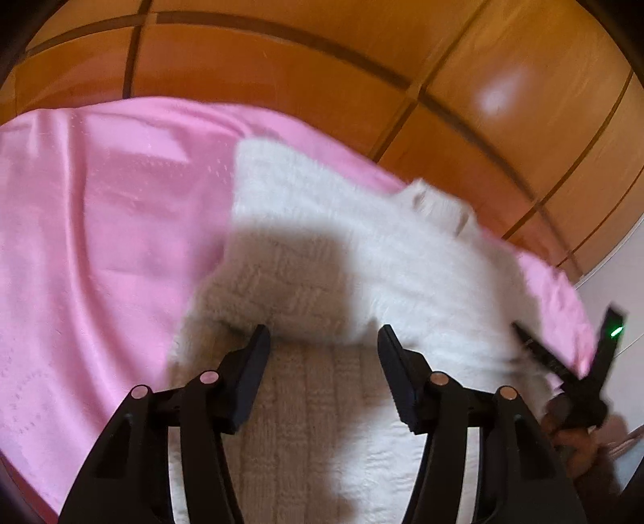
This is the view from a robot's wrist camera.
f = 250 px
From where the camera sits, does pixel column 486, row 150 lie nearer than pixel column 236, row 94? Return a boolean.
false

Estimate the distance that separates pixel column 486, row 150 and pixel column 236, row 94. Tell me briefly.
Just about 417 mm.

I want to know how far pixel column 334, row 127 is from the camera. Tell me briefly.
319 mm from the camera.

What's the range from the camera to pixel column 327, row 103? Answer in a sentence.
It's roughly 291 mm from the lens.

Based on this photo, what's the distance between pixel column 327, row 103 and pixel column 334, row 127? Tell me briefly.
39 mm

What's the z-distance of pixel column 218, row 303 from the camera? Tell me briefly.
Approximately 103 mm.

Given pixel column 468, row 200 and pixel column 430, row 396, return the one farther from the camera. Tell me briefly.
Pixel column 468, row 200, I'd say.

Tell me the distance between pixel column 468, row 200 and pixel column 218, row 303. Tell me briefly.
Roughly 479 mm in a straight line.

